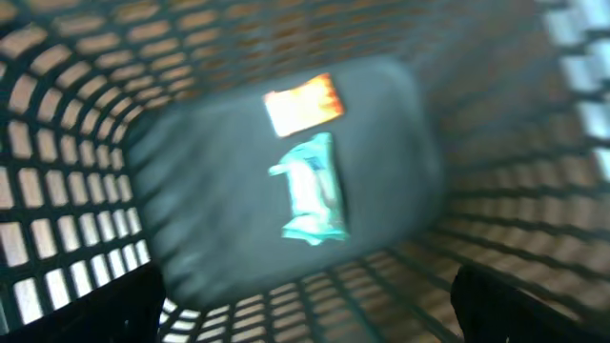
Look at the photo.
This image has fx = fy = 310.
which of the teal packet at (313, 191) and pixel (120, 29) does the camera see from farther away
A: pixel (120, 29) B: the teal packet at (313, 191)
B
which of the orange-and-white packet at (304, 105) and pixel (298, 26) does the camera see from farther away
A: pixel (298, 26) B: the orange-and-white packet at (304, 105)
B
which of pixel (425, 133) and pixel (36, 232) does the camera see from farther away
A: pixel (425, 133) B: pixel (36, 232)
A
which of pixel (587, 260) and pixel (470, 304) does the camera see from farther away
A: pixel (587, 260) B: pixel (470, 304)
A
